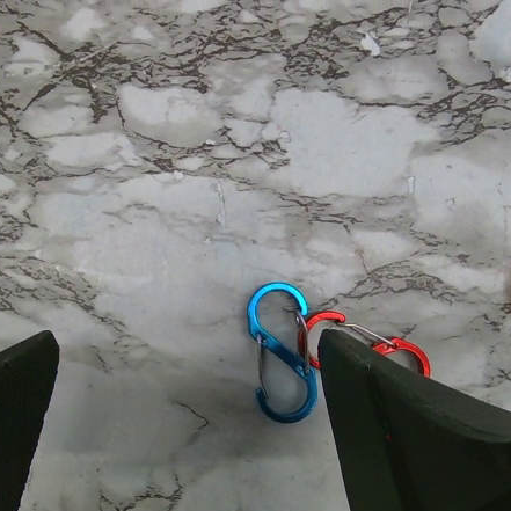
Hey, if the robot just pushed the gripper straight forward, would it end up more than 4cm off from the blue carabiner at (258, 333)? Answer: No
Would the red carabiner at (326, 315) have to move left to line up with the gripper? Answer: Yes
